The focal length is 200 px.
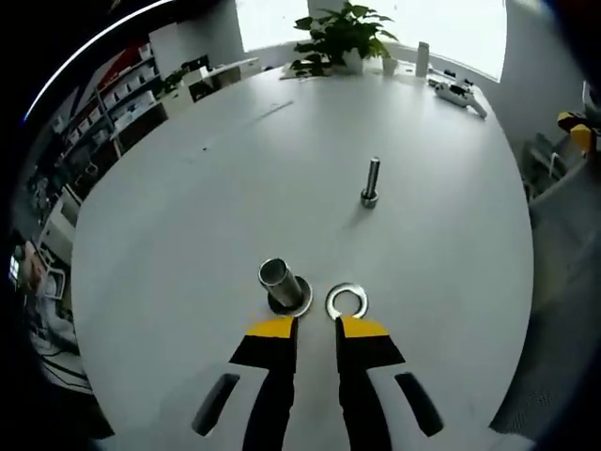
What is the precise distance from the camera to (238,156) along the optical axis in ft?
0.988

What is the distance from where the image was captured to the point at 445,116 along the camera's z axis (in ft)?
1.248

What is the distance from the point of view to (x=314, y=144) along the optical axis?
0.298 meters

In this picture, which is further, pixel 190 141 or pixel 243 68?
pixel 243 68

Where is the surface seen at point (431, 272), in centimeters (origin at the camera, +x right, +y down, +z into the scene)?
(11.3, 4.2, 16.5)

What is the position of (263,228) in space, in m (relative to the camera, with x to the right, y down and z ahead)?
(-0.054, -0.001, 0.210)

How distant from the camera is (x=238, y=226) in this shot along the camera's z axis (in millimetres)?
215

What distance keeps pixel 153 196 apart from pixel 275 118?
0.966 feet

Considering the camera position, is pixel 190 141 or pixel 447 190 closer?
pixel 447 190

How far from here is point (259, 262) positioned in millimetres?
187

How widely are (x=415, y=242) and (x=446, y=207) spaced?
78 millimetres

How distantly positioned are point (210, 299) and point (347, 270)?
0.443ft

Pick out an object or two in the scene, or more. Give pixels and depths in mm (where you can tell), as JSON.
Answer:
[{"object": "threaded stud", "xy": [371, 182], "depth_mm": 188}, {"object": "washer", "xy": [345, 302], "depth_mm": 159}, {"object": "white table", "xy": [188, 207], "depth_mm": 244}, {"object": "potted plant", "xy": [343, 32]}, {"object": "short metal cylinder", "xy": [282, 281], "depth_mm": 107}]

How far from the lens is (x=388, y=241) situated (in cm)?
19.0

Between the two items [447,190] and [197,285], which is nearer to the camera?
[197,285]

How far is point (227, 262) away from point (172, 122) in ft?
2.359

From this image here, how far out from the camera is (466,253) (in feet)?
0.562

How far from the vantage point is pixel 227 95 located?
59.4 cm
